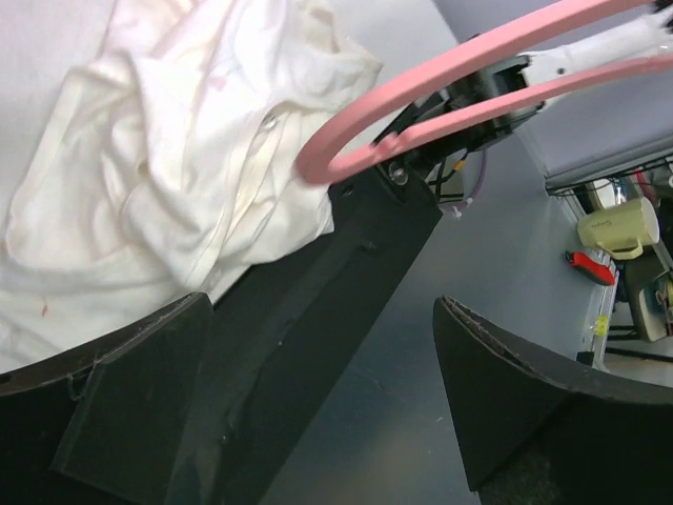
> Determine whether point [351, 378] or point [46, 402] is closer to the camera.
Point [46, 402]
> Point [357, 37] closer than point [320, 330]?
No
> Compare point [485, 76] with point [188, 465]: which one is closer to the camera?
Point [188, 465]
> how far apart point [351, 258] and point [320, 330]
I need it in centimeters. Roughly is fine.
About 9 cm
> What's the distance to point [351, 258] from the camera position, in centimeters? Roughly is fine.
About 44 cm
